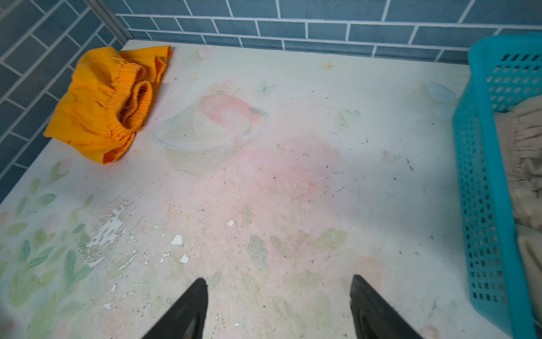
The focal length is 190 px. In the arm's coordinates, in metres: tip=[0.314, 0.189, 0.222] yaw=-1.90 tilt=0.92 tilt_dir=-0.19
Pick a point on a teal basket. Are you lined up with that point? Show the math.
Teal basket: at (494, 78)
Spot straight below the gripper: (299, 276)
Offset right in the picture: about 0.303 m
Offset up in the picture: about 0.243 m
Picture right, in the arm's axes = (cos(yaw), sin(yaw)) = (cos(-1.90), sin(-1.90)) = (-0.323, -0.946)
Picture up, in the arm's axes = (-sin(yaw), cos(yaw)) = (0.946, -0.323)
Move = offset right * picture right + offset up * picture up = 0.303 * (-0.323, -0.946) + 0.243 * (0.946, -0.323) = (0.132, -0.365) m
Target = tip + move = (0.314, 0.189) + (0.132, -0.365) = (0.446, -0.176) m
Length of the move = sqrt(0.132^2 + (-0.365)^2) = 0.388 m
Lined up (within 0.02 m)? 0.388 >= 0.02, so no
